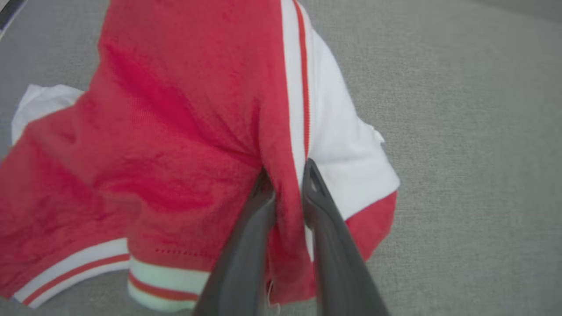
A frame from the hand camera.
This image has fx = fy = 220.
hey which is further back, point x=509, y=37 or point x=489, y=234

Point x=509, y=37 lies farther out.

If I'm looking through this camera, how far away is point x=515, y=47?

I'd say 0.226 meters.

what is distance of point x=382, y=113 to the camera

It's 0.169 meters away.

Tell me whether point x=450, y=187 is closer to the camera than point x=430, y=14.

Yes.

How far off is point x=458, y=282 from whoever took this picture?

I'd say 0.139 meters.

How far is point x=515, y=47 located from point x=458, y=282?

roughly 0.268 meters

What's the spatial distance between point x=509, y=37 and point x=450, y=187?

Close to 0.223 meters.

